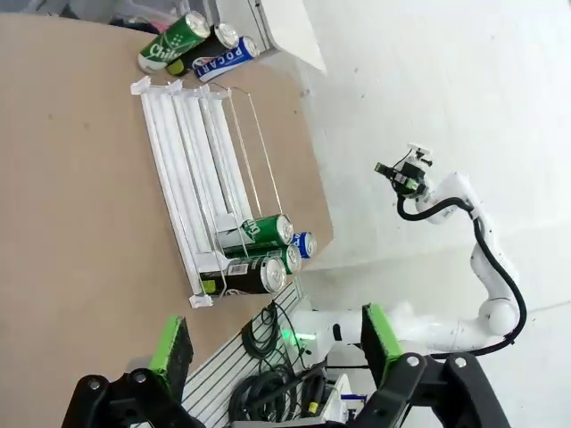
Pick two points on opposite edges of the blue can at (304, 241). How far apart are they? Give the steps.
True size: about 4.7 cm
Opposite edges: (304, 232), (304, 258)
Apparent size = 258 - 232 = 26 px
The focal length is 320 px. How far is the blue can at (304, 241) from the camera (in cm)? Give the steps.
Distance from the camera = focal length * true size / apparent size = 320 * 4.7 / 26 = 57.8 cm
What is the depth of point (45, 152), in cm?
31.5
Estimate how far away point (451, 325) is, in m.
0.805
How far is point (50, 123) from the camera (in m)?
0.322
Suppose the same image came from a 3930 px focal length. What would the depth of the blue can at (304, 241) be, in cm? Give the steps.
Distance from the camera = focal length * true size / apparent size = 3930 * 4.7 / 26 = 710.4 cm
